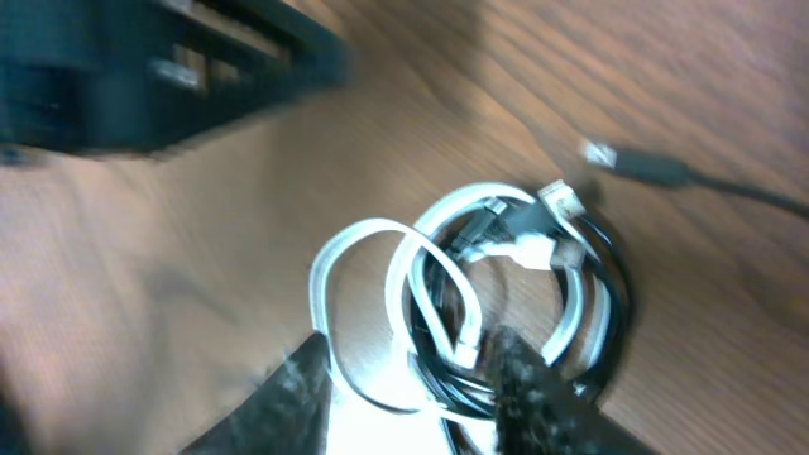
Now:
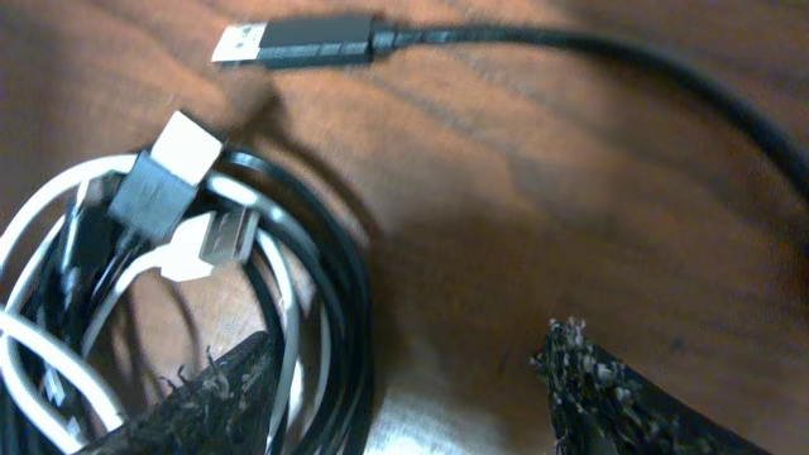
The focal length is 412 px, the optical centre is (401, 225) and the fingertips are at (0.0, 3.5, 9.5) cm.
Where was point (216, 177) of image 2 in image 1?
[564, 222]
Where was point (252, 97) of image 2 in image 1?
[583, 183]
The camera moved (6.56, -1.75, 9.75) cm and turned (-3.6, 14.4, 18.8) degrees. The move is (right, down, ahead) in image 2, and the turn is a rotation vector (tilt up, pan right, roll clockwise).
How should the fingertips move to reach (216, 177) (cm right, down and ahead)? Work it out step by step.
Match in image 1: (564, 222)
Lens distortion: small
Without the rotation = (564, 222) rotated by (3.6, -14.4, -18.8) degrees = (442, 164)
Disparity in x = 442 - 216 = 226 px
Pixels from centre = 442 - 401 = 41 px
Depth = (focal length * move right - pixels from centre * move ahead) / disparity = (412 * 6.56 - 41 * 9.75) / 226 = (2702.72 - 399.75) / 226 = 2302.97 / 226 = 10.2 cm
Right of the camera = (x - centre x) * depth / focal length = (216 - 401) * 10.2 / 412 = -4.6 cm
Down from the camera = (y - centre y) * depth / focal length = (177 - 225) * 10.2 / 412 = -1.2 cm
From the fingertips = (right, down, depth) - fingertips = (-4.6, -1.2, 10.2) - (0.0, 3.5, 9.5) = (-4.6, -4.7, 0.7) cm
Between the fingers? no
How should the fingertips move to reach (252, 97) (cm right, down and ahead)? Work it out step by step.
Match in image 1: (583, 183)
Lens distortion: small
Without the rotation = (583, 183) rotated by (3.6, -14.4, -18.8) degrees = (447, 124)
Disparity in x = 447 - 252 = 195 px
Pixels from centre = 447 - 401 = 46 px
Depth = (focal length * move right - pixels from centre * move ahead) / disparity = (412 * 6.56 - 46 * 9.75) / 195 = (2702.72 - 448.5) / 195 = 2254.22 / 195 = 11.6 cm
Right of the camera = (x - centre x) * depth / focal length = (252 - 401) * 11.6 / 412 = -4.2 cm
Down from the camera = (y - centre y) * depth / focal length = (97 - 225) * 11.6 / 412 = -3.6 cm
From the fingertips = (right, down, depth) - fingertips = (-4.2, -3.6, 11.6) - (0.0, 3.5, 9.5) = (-4.2, -7.1, 2.1) cm
Between the fingers? no
